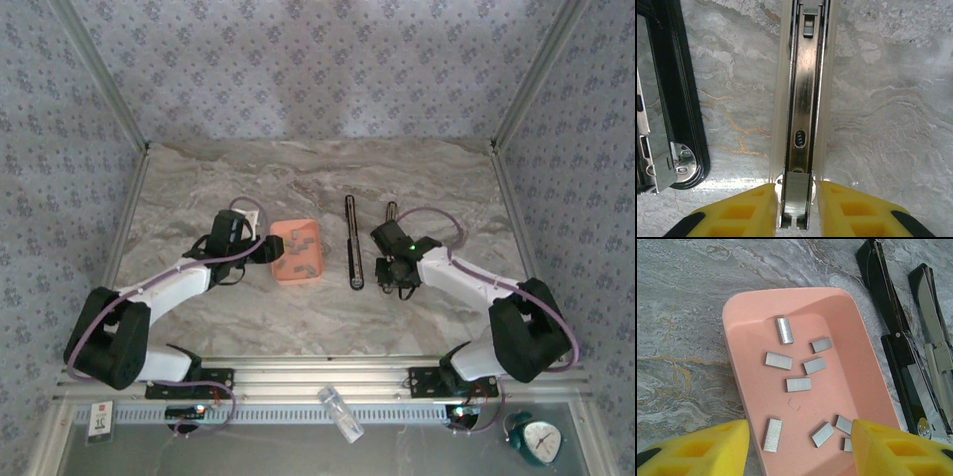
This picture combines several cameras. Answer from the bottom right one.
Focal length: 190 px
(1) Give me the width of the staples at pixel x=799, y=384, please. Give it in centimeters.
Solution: I'd estimate 1.2 cm.
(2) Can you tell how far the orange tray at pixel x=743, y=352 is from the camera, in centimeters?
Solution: I'd estimate 17.2 cm.
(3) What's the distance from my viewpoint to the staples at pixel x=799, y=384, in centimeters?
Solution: I'd say 18.6 cm.
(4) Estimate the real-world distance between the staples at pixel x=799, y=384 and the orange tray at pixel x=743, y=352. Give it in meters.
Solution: I'd say 0.060 m.
